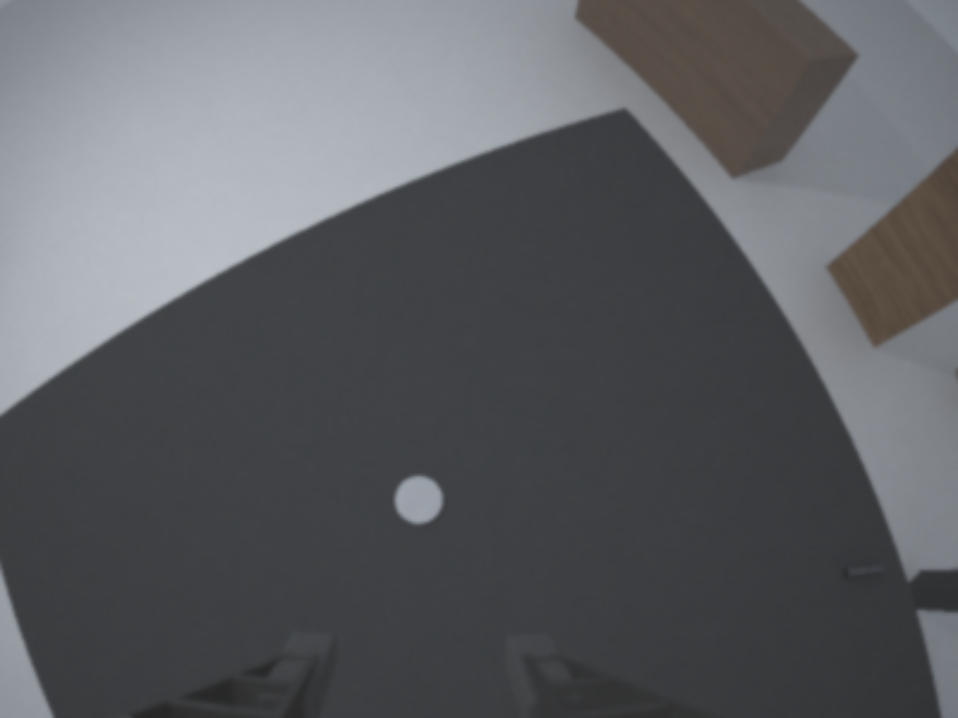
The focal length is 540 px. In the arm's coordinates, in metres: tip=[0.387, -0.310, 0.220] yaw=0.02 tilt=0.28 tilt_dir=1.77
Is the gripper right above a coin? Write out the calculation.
Coin: at (417, 499)
Where the gripper would land: (438, 585)
Offset right in the image ~ -0.012 m
Offset up in the image ~ 0.048 m
Image right, in the arm's axes = (cos(yaw), sin(yaw)) = (cos(0.02), sin(0.02)) = (1.000, 0.020)
Image up, in the arm's axes = (-sin(yaw), cos(yaw)) = (-0.020, 1.000)
Move = offset right * image right + offset up * image up = -0.012 * (1.000, 0.020) + 0.048 * (-0.020, 1.000) = (-0.013, 0.048) m
New position = tip + move = (0.387, -0.310) + (-0.013, 0.048) = (0.374, -0.262) m
Length of the move = sqrt((-0.013)**2 + 0.048**2) = 0.050 m
Lined up (within 0.02 m)? 0.050 >= 0.02, so no
